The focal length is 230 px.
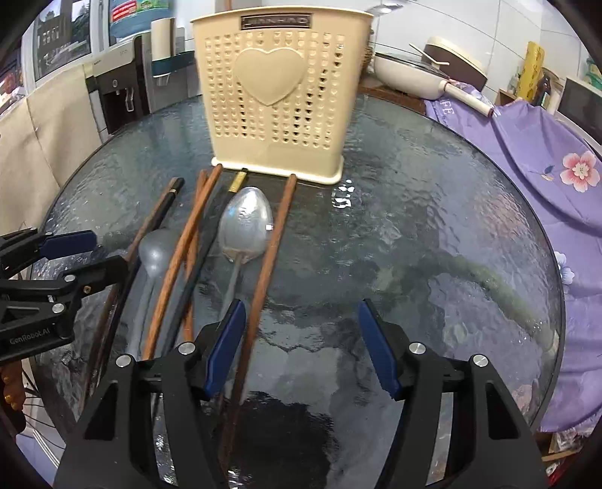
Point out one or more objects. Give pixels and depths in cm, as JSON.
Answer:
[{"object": "cream holder", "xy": [278, 98], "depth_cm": 15.5}]

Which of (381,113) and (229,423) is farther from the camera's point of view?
(381,113)

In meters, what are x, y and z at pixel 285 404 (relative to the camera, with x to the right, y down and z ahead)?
(-0.008, 0.082, 0.096)

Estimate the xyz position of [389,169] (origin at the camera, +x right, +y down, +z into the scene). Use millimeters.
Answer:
(103, -85, 244)

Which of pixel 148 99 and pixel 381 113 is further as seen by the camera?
pixel 148 99

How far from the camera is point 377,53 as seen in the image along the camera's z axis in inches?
22.37

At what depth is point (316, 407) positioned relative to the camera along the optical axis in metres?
0.096

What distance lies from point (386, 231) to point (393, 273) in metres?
0.040

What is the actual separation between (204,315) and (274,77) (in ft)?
0.563

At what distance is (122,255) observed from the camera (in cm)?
14.4

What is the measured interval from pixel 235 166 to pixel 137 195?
0.109 meters

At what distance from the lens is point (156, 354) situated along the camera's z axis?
101 mm

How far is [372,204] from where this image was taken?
0.649ft

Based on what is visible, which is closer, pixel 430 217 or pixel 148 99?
pixel 430 217

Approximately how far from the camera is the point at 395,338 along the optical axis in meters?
0.080

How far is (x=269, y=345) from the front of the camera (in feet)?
0.384

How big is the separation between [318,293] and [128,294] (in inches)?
5.02

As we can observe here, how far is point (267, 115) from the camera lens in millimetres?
169
